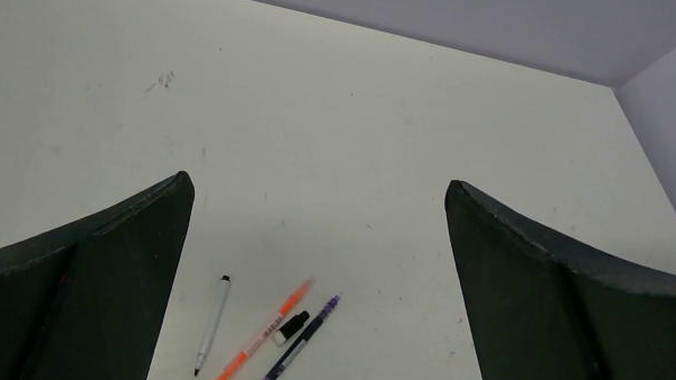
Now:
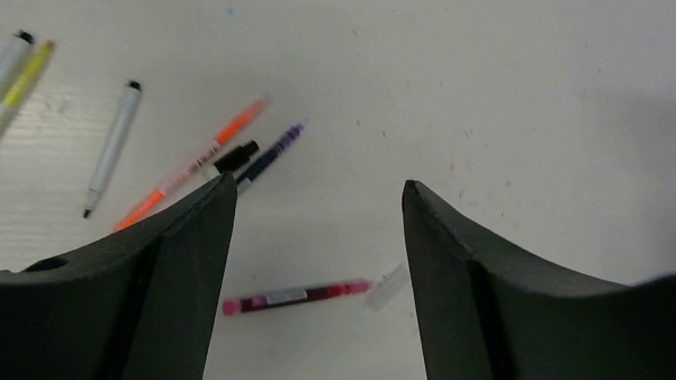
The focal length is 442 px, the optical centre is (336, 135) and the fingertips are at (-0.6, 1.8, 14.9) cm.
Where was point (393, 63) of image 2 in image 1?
[399, 244]
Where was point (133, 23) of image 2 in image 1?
[223, 237]
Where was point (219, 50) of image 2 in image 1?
[278, 248]
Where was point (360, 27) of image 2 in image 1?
[371, 221]
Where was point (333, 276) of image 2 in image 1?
out of view
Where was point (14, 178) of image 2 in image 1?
[157, 352]
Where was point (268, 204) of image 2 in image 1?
[319, 359]
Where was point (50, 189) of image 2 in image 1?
[173, 356]
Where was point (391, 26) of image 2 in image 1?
[394, 217]
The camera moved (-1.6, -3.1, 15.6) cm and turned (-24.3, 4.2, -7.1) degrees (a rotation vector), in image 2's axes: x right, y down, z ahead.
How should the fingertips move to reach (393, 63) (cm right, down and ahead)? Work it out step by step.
Same point in image 1: (399, 244)
Lens distortion: small
With the camera's turn undone = (399, 244) rotated by (24.3, -4.2, 7.1) degrees = (363, 59)
Parallax in x = 363 - 393 = -30 px
Pixels from centre = 363 - 336 = 27 px
Depth = (focal length × move right - pixels from centre × move ahead) / parallax = (442 × (-1.6) - 27 × 15.6) / (-30) = (-707.2 - 421.2) / (-30) = -1128.4 / (-30) = 37.6 cm
Right of the camera = (x - centre x) × depth / focal length = (393 - 336) × 37.6 / 442 = 4.8 cm
Down from the camera = (y - centre y) × depth / focal length = (63 - 135) × 37.6 / 442 = -6.1 cm
Offset = (right, down, depth) - fingertips = (4.8, -6.1, 37.6) - (-0.6, 1.8, 14.9) = (5.4, -7.9, 22.7) cm
Between the fingers? no
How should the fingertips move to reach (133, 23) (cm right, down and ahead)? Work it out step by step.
Same point in image 1: (223, 237)
Lens distortion: small
With the camera's turn undone = (223, 237) rotated by (24.3, -4.2, 7.1) degrees = (187, 30)
Parallax in x = 187 - 133 = 54 px
Pixels from centre = 187 - 336 = -149 px
Depth = (focal length × move right - pixels from centre × move ahead) / parallax = (442 × (-1.6) - (-149) × 15.6) / 54 = (-707.2 - (-2324.4)) / 54 = 1617.2 / 54 = 29.9 cm
Right of the camera ≈ -13.9 cm
Down from the camera ≈ -7.7 cm
Offset = (right, down, depth) - fingertips = (-13.9, -7.7, 29.9) - (-0.6, 1.8, 14.9) = (-13.3, -9.5, 15.0) cm
Between the fingers? no
